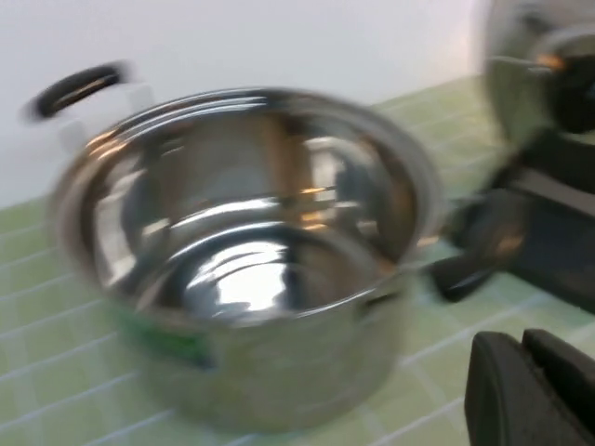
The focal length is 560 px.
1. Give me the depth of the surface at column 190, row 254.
46.2 cm.
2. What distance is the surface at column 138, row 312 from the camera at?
28.6 cm.
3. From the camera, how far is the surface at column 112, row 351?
43.2 cm.
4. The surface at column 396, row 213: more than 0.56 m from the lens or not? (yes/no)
No.
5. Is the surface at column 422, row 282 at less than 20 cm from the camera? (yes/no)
No.
